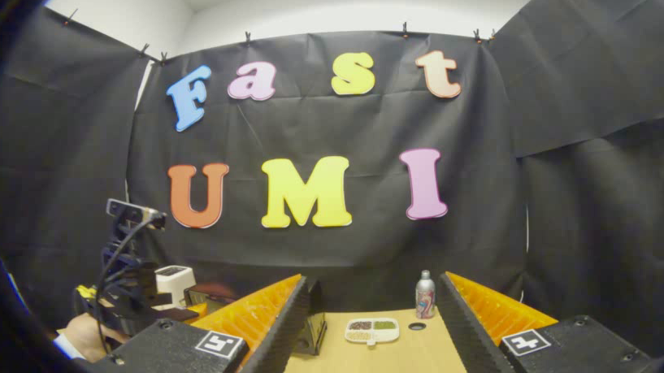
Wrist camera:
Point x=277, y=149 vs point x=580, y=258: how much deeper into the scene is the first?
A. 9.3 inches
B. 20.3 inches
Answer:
B. 20.3 inches
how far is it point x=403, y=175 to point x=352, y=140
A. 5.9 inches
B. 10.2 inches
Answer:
B. 10.2 inches
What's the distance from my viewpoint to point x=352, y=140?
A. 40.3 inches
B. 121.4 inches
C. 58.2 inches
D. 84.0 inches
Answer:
A. 40.3 inches
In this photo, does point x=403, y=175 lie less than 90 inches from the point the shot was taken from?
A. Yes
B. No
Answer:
A. Yes
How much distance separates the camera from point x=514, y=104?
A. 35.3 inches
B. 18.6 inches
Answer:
A. 35.3 inches
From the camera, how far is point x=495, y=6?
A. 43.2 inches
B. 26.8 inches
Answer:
A. 43.2 inches
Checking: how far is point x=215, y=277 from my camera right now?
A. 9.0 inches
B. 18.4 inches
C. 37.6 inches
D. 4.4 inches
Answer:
C. 37.6 inches
